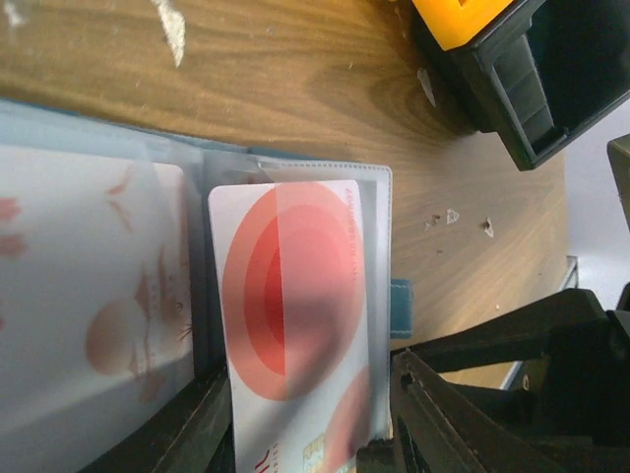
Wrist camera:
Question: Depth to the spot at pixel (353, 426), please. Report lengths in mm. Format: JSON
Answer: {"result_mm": 118}

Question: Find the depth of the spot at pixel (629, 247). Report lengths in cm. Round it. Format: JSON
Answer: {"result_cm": 52}

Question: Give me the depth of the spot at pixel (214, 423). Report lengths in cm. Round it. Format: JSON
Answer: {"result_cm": 8}

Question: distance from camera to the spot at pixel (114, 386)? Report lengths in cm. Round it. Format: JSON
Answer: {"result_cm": 7}

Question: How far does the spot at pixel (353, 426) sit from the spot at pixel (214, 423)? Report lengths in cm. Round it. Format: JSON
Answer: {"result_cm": 6}

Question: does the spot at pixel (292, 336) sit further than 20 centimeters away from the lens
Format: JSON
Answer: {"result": false}

